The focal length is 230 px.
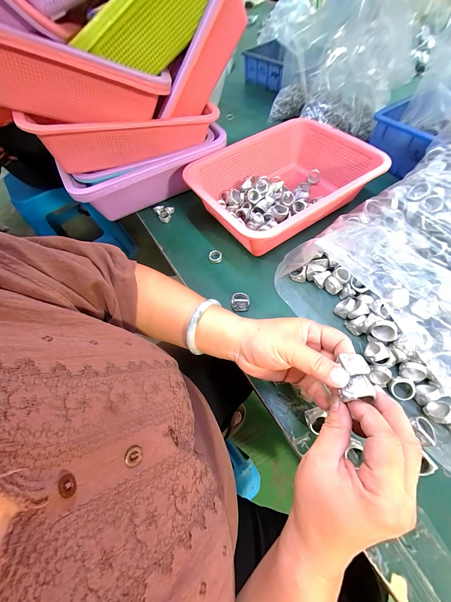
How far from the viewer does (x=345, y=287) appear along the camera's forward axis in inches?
13.42

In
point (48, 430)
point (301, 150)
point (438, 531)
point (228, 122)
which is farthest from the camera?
point (228, 122)

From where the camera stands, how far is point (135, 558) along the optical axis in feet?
0.46

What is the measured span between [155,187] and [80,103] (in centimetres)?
15.1

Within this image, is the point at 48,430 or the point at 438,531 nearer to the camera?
the point at 48,430

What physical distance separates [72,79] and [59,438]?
1.266ft

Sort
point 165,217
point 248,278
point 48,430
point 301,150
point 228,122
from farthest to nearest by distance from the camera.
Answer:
point 228,122, point 301,150, point 165,217, point 248,278, point 48,430

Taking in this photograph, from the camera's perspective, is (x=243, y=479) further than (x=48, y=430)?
Yes

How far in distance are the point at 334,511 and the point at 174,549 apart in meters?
0.11

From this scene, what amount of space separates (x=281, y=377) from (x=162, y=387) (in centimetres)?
12.2

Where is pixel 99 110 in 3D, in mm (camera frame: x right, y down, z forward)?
(-172, -259, 316)

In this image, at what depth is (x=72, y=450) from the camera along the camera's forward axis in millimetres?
151

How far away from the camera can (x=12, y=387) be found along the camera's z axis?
0.461ft

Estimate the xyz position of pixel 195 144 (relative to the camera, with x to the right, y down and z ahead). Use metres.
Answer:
(-0.055, -0.284, 0.421)

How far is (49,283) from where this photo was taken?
189mm

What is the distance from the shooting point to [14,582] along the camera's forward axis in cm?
10.7

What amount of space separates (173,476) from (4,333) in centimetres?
15.8

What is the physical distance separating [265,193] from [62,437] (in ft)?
1.48

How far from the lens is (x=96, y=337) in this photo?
8.04 inches

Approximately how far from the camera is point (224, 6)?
0.34 metres

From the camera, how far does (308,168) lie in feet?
1.66

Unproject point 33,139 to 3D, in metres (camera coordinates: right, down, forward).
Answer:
(-0.606, -0.510, 0.730)

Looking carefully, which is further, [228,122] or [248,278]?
[228,122]
